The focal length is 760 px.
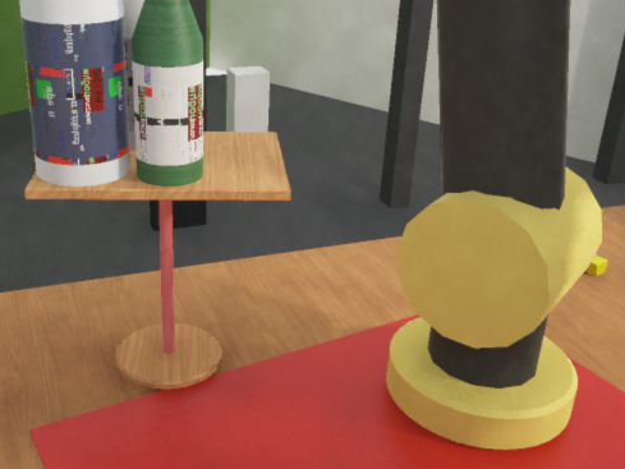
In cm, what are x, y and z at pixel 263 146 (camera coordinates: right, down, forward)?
(-3.8, -6.9, 59.4)

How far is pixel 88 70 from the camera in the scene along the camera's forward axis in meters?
0.470

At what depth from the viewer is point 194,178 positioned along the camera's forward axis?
0.517m

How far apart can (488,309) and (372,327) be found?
196mm

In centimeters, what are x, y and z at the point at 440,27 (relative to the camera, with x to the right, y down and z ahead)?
(8.4, -13.7, 51.1)

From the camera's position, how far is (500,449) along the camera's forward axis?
1.836 feet

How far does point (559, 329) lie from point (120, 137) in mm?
446

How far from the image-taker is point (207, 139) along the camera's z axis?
0.601 meters

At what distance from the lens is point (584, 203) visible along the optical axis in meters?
0.564

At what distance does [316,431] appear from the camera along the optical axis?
56.8cm

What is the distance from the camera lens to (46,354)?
2.076 ft

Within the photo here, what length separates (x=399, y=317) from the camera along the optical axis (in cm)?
72.6

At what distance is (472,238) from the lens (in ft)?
1.685

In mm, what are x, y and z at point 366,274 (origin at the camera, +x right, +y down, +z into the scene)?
(55, 41, 800)
